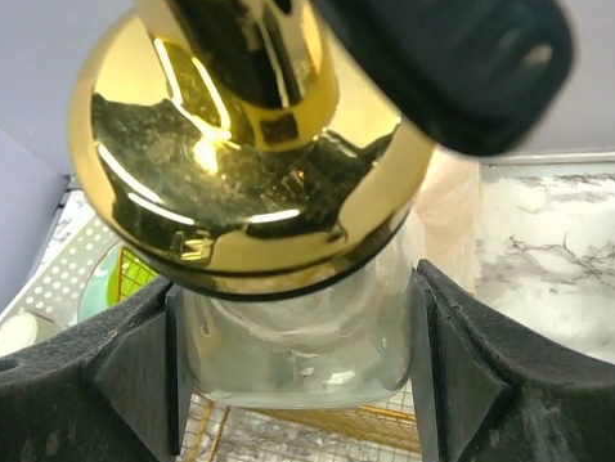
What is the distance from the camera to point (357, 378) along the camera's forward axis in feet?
0.377

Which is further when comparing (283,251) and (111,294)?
(111,294)

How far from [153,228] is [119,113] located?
0.061ft

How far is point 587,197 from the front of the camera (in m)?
0.530

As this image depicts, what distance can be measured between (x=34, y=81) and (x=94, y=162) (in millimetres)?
662

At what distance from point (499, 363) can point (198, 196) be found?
0.051m

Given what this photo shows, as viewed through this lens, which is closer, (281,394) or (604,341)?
(281,394)

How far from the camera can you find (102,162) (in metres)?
0.075

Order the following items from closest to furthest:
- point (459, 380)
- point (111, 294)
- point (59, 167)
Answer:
point (459, 380)
point (111, 294)
point (59, 167)

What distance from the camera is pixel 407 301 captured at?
12.0 centimetres

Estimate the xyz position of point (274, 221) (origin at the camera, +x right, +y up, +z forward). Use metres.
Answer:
(-0.005, 0.001, 0.074)

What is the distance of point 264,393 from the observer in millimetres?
117

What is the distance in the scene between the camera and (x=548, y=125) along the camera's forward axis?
53.0 cm

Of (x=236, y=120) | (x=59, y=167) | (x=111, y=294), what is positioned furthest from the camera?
(x=59, y=167)

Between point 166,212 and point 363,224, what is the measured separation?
1.13 inches

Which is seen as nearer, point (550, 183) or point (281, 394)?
point (281, 394)

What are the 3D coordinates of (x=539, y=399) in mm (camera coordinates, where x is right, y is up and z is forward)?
(27, -20, 59)

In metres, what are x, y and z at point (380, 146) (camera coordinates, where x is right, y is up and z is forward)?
(0.011, 0.013, 0.077)

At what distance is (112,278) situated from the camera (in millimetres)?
649

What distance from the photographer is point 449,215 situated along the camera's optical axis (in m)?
0.354

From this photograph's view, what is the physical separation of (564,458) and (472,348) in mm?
30

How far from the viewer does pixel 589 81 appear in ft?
1.518

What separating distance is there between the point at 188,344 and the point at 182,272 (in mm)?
58
